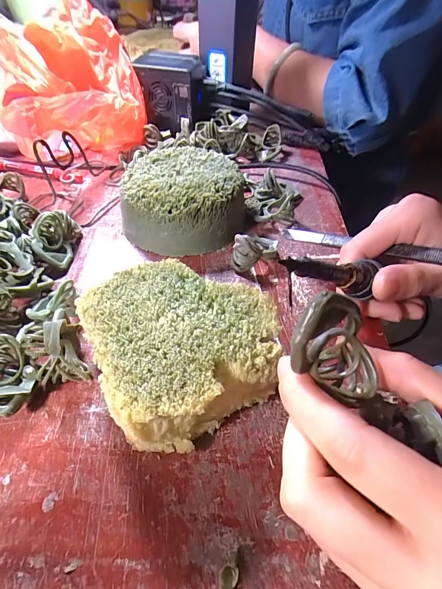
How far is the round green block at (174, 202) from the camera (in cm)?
26.8
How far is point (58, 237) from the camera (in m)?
0.236
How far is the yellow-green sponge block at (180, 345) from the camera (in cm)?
18.0
